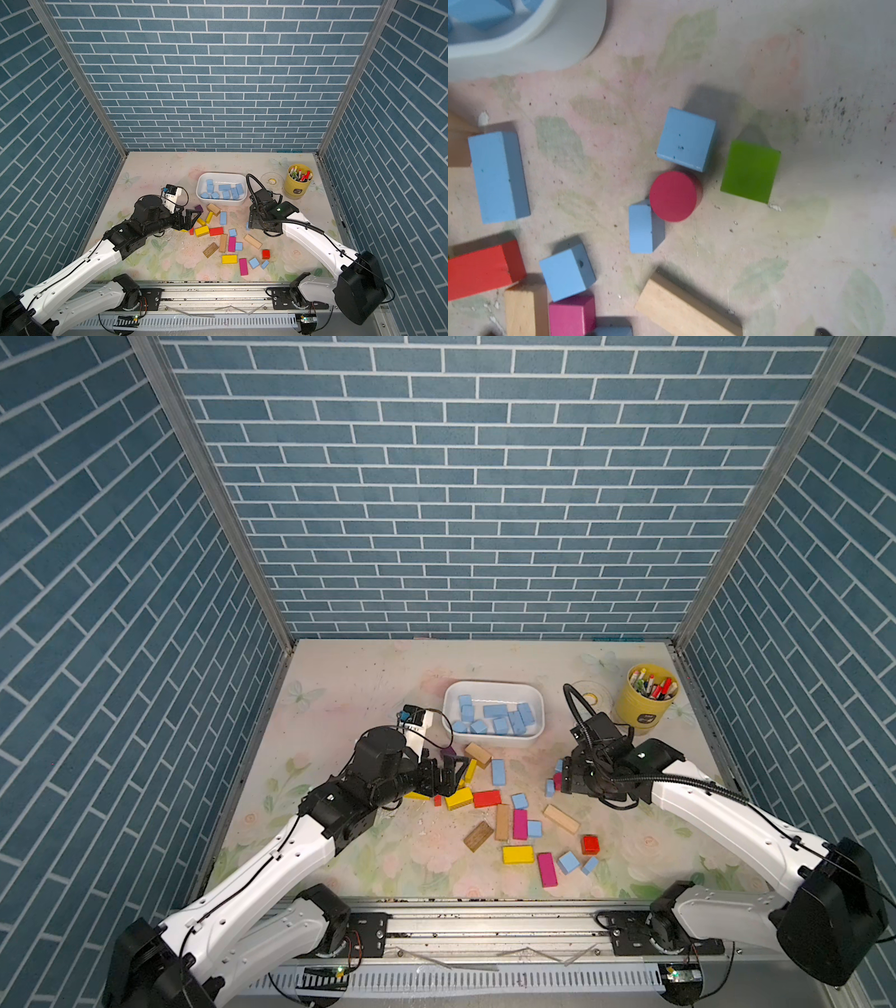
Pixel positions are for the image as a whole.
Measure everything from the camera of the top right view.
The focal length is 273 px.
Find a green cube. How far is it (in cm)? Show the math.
Location: (750, 171)
Endpoints: (726, 164), (774, 177)
Apparent size = sqrt((774 - 726)^2 + (177 - 164)^2) = 50 px
Actual size: about 2.8 cm
Distance from the camera = focal length * actual size / apparent size = 273 * 2.8 / 50 = 15.3 cm
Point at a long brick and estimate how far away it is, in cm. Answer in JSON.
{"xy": [498, 177], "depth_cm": 19.6}
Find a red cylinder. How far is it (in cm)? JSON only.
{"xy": [673, 196], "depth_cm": 16.6}
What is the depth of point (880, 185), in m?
0.18
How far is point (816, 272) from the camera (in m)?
0.19
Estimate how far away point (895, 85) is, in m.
0.17
